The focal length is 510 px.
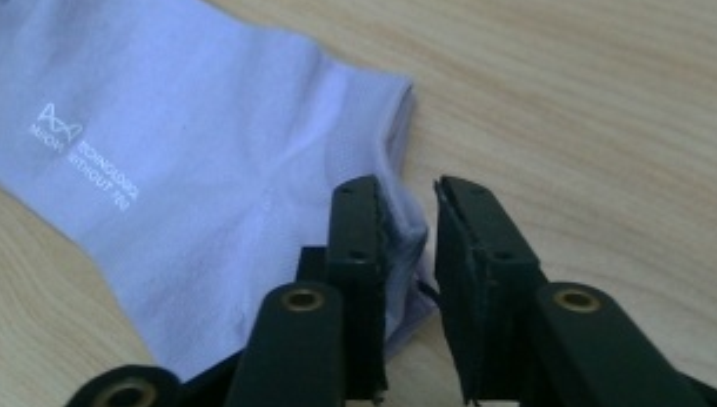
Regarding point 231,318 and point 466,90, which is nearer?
point 231,318

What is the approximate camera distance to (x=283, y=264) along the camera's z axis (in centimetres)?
11.1

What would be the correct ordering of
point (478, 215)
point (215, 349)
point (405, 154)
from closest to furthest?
point (478, 215), point (215, 349), point (405, 154)

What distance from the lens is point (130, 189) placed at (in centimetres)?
13.5

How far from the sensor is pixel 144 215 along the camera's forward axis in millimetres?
128

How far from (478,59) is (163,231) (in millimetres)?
100

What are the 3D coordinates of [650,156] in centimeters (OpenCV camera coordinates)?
(7.7, -1.2, 13.3)

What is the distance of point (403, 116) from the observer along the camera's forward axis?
13.7 cm

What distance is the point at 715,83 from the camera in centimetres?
13.8

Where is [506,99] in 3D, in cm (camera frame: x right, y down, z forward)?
(4.2, -3.0, 14.5)

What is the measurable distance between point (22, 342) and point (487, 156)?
135mm

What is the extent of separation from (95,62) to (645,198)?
0.166m

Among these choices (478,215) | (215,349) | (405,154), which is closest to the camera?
(478,215)

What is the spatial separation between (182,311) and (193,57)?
0.270 ft

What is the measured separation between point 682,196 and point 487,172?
0.049m

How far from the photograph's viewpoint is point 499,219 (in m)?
0.083

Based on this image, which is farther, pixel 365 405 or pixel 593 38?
pixel 593 38

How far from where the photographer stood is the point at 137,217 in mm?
129

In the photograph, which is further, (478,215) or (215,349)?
(215,349)

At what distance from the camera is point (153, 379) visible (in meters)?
0.060

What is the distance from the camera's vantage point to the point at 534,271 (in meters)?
0.072

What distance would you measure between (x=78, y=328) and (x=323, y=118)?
0.086m

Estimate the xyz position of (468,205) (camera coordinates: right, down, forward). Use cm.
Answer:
(1.9, 0.0, 8.7)
